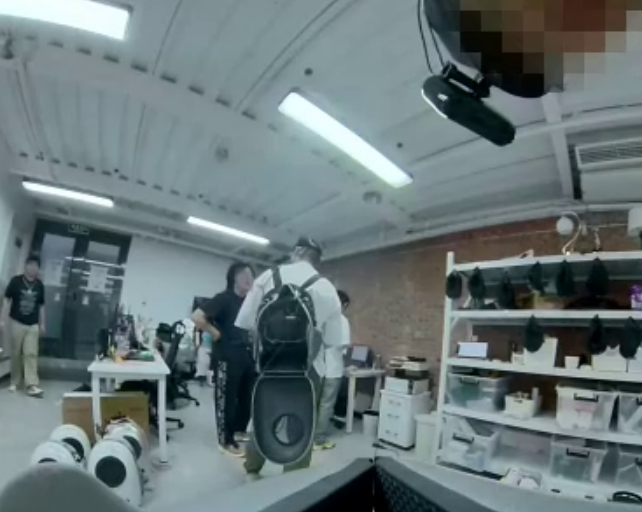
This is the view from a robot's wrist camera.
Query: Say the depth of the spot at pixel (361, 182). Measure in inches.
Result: about 121.1 in
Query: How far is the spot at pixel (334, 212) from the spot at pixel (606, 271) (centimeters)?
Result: about 328.9 cm
